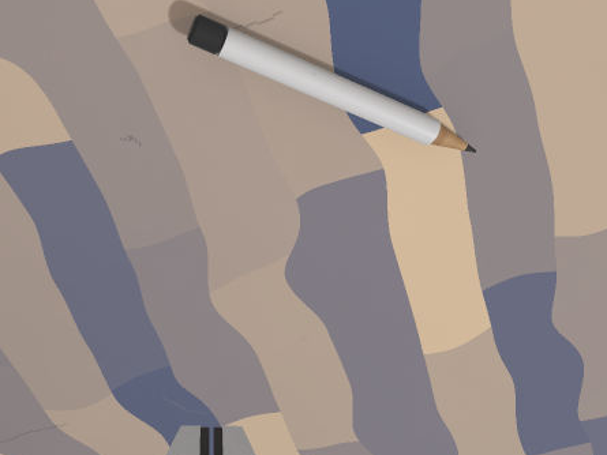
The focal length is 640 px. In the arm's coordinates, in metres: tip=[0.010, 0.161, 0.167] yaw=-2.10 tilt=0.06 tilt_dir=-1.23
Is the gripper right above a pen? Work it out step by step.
Pen: at (319, 83)
Spot straight below the gripper: (203, 220)
Offset right in the image ≈ 0.034 m
Offset up in the image ≈ 0.051 m
Image right, in the arm's axes = (cos(yaw), sin(yaw)) = (cos(-2.10), sin(-2.10)) = (-0.505, -0.863)
Image up, in the arm's axes = (-sin(yaw), cos(yaw)) = (0.863, -0.505)
Move = offset right × image right + offset up × image up = 0.034 × (-0.505, -0.863) + 0.051 × (0.863, -0.505) = (0.027, -0.055) m
Target = tip + move = (0.010, 0.161) + (0.027, -0.055) = (0.037, 0.106) m
Distance to move = √(0.027² + (-0.055)²) = 0.061 m
Lined up (within 0.02 m)? 0.061 ≥ 0.02, so no
